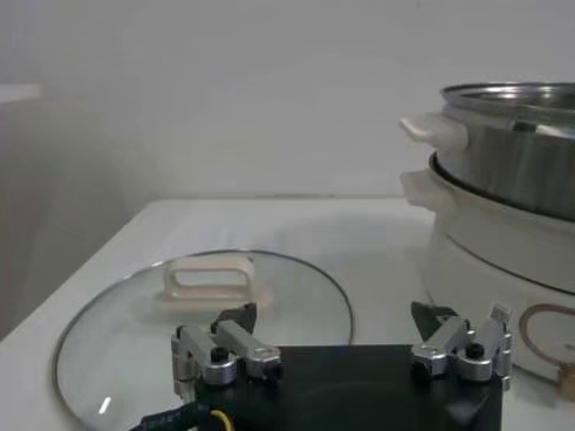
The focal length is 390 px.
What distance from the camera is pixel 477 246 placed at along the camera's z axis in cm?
31.6

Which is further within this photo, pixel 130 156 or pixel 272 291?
pixel 130 156

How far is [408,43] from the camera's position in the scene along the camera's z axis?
2.009ft

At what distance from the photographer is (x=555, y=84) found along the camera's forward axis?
0.428 meters

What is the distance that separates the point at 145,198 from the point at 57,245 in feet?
0.707

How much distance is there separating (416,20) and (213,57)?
13.07 inches

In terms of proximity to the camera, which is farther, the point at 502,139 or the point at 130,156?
the point at 130,156

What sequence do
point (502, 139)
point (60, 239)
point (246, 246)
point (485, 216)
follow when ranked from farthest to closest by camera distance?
point (60, 239), point (246, 246), point (485, 216), point (502, 139)

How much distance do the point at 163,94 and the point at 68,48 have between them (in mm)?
161

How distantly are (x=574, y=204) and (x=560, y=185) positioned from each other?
1.5 cm

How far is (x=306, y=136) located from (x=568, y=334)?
50.2 centimetres

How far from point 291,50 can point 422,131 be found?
38.2cm

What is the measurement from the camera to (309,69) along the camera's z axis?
25.14 inches

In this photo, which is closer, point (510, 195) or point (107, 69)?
point (510, 195)

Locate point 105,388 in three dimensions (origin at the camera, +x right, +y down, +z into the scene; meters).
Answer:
(-0.149, 0.143, 0.326)

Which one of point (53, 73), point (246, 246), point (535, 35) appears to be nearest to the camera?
point (246, 246)

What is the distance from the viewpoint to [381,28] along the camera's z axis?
23.89 inches

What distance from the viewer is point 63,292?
46.2 centimetres

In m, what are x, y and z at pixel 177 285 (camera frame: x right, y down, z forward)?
(-0.109, 0.069, 0.391)

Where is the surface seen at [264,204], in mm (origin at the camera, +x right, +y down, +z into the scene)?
(-40, -20, 694)

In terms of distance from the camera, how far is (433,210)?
34.8 centimetres

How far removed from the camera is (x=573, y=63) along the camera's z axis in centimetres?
60.6

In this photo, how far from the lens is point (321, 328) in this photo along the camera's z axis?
0.380 meters
